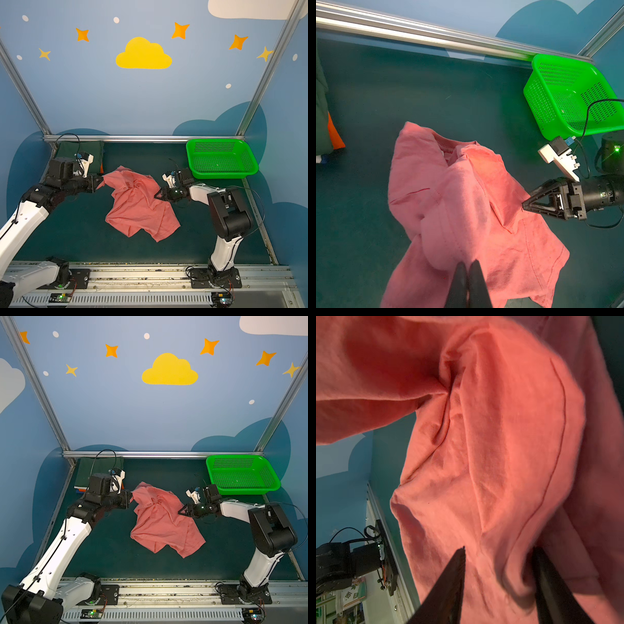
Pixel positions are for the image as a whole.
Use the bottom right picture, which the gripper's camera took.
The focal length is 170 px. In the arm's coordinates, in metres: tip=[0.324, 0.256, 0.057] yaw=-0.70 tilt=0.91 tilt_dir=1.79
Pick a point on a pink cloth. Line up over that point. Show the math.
Pink cloth: pixel (488, 450)
Going straight down, the gripper lands at: (494, 559)
Gap right in the image ≈ -0.021 m
Gap up in the image ≈ 0.059 m
Image right, in the arm's axes = (cos(yaw), sin(yaw)) = (cos(-0.70), sin(-0.70)) = (0.765, -0.644)
Image up, in the arm's axes = (-sin(yaw), cos(yaw)) = (0.644, 0.765)
Move = gap right * image right + gap up * image up = -0.021 * (0.765, -0.644) + 0.059 * (0.644, 0.765) = (0.022, 0.059) m
Target = tip + move = (0.324, 0.256) + (0.022, 0.059) = (0.346, 0.315) m
Distance to move = sqrt(0.022^2 + 0.059^2) = 0.063 m
Lined up to begin with (within 0.02 m)? 0.063 >= 0.02, so no
